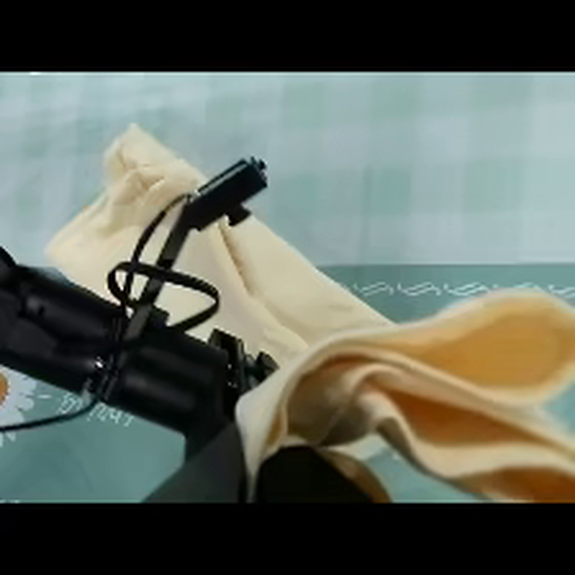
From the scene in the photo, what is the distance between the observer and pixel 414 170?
18.36 inches

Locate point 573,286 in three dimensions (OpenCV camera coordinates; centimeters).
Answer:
(22.4, -2.3, 40.8)

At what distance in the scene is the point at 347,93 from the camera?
1.633 feet

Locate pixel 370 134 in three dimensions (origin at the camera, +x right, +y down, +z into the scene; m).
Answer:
(0.100, -0.152, 0.485)

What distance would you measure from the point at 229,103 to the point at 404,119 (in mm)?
168

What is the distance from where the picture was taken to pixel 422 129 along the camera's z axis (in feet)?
1.53

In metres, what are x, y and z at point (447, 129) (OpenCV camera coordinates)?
(0.154, -0.148, 0.458)

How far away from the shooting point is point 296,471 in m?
0.15

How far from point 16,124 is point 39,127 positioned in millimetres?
36

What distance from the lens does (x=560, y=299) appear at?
40.9 centimetres

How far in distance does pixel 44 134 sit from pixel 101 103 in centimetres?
8.0

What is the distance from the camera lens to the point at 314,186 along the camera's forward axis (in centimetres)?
50.3

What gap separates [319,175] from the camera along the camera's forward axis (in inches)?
19.77

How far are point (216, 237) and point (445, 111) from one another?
20.4 cm

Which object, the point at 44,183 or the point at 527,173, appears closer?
the point at 527,173

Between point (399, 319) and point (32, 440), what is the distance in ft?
1.30

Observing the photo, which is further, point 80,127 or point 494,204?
point 80,127

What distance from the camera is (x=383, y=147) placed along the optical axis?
479 mm

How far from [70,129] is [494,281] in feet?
1.51

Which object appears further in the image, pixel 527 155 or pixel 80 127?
pixel 80 127

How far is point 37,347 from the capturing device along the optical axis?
346mm
